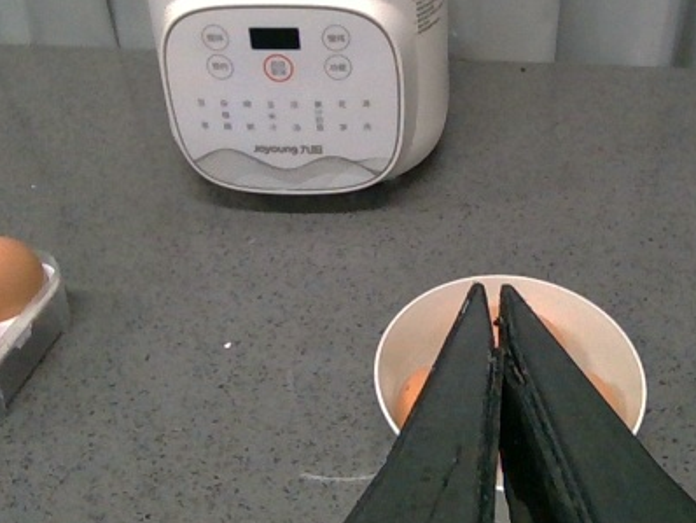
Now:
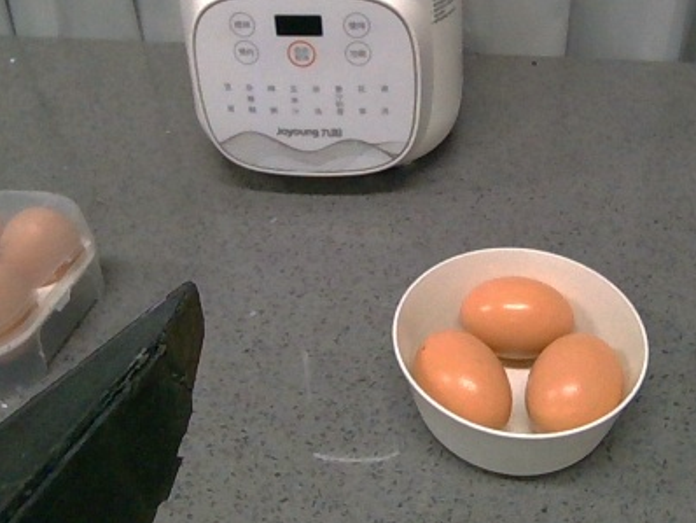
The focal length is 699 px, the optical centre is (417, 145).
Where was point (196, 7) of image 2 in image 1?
[167, 20]
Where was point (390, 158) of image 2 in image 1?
[373, 175]
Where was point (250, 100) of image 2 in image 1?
[225, 116]
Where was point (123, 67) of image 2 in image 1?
[97, 76]
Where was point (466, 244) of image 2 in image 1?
[453, 265]
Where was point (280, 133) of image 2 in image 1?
[257, 151]
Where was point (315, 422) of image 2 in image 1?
[293, 466]
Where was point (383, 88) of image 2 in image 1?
[365, 103]
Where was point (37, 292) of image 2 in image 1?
out of view
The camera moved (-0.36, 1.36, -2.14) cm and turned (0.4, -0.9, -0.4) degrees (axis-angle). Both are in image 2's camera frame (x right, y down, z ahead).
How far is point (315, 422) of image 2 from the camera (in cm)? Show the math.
Same point in image 1: (293, 466)
Lens distortion: small
With the camera's turn undone = (293, 466) rotated by (-0.4, 0.9, 0.4) degrees = (302, 470)
Shift in y = 470 − 422 = 48 px
Pixels from centre = 470 − 145 = 325 px
Depth = (focal length × move down − pixels from centre × move ahead) ÷ shift = (699 × 1.36 − 325 × (-2.14)) ÷ 48 = (950.64 − (-695.5)) ÷ 48 = 1646.14 ÷ 48 = 34.3 cm
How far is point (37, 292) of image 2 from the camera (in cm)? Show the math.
Same point in image 1: out of view, so can't triangulate
Depth ≈ 37.5 cm
